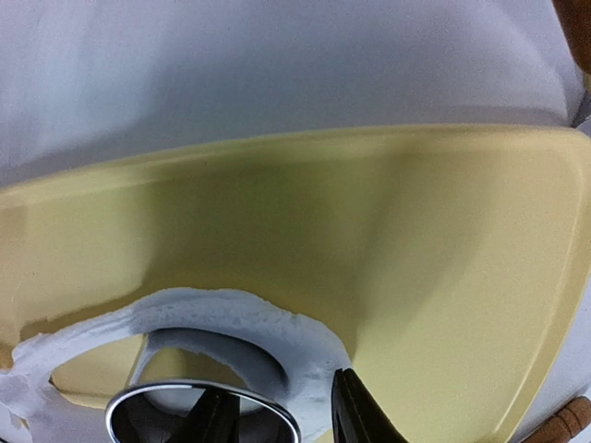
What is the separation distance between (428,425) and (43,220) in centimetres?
20.6

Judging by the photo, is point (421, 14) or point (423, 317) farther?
point (423, 317)

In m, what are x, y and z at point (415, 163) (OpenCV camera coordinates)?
(0.039, -0.018, 0.091)

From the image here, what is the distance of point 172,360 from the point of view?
0.079m

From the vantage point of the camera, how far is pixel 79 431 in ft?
0.375

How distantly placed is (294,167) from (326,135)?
0.043 feet

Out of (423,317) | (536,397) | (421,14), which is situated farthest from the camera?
(536,397)

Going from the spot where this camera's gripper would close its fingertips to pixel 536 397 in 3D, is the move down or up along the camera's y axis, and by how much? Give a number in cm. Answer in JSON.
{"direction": "down", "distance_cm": 6.9}

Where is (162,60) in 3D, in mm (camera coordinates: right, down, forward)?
(-36, -46, 77)

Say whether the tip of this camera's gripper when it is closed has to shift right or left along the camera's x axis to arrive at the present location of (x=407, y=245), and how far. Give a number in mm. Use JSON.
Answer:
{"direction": "right", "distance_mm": 37}

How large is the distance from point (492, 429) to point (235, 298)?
0.204m

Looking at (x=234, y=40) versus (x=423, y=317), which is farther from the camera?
(x=423, y=317)

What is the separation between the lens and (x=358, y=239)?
9.8 centimetres

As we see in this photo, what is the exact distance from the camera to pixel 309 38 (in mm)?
78

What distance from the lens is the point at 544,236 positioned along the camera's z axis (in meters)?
0.103

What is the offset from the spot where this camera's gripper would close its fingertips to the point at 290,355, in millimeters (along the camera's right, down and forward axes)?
(-2, -11, -3)

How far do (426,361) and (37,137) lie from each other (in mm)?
174

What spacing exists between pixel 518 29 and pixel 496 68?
0.020m

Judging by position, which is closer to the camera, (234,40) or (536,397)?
(234,40)

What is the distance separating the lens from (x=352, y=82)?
83 millimetres

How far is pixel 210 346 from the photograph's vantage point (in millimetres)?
86

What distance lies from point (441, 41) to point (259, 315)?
0.100 metres

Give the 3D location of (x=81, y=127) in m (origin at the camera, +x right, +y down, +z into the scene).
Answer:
(-0.065, -0.030, 0.082)

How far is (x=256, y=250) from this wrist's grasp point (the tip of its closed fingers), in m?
0.044

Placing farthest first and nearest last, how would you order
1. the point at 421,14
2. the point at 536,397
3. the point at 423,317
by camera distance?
the point at 536,397 → the point at 423,317 → the point at 421,14

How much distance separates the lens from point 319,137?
0.287 ft

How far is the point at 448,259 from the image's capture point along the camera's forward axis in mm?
103
